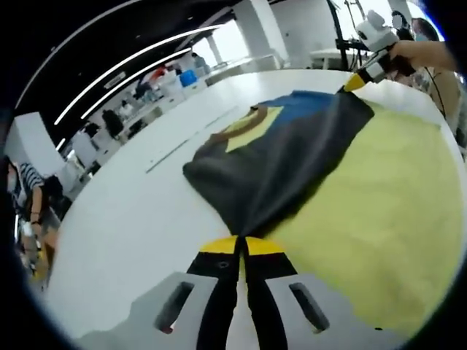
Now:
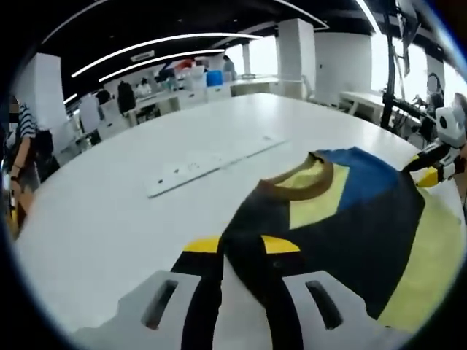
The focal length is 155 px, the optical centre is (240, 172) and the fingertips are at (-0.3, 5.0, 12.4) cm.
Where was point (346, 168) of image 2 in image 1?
[281, 107]
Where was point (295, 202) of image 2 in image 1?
[232, 138]
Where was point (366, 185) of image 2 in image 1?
[296, 114]
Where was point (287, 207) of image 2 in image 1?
[226, 143]
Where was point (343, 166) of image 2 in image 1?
[277, 107]
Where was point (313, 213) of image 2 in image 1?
[243, 141]
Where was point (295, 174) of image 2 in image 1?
[235, 123]
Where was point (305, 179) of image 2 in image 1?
[241, 124]
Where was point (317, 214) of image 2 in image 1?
[246, 141]
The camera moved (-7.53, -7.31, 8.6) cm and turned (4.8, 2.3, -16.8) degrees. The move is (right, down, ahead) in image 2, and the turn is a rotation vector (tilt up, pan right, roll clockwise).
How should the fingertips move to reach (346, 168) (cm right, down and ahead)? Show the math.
In image 1: (281, 107)
Lens distortion: too large to triangulate
Estimated depth ≈ 21.3 cm
Right of the camera ≈ 17.7 cm
Down from the camera ≈ -0.6 cm
From the fingertips = (right, down, depth) - fingertips = (17.7, -0.6, 21.3) - (-0.3, 5.0, 12.4) = (18.0, -5.6, 8.9) cm
Between the fingers? no
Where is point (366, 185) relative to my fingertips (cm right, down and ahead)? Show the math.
In image 1: (296, 114)
Lens distortion: too large to triangulate
Estimated depth ≈ 17.4 cm
Right of the camera ≈ 18.9 cm
Down from the camera ≈ 2.0 cm
From the fingertips = (right, down, depth) - fingertips = (18.9, 2.0, 17.4) - (-0.3, 5.0, 12.4) = (19.2, -3.0, 5.0) cm
Between the fingers? no
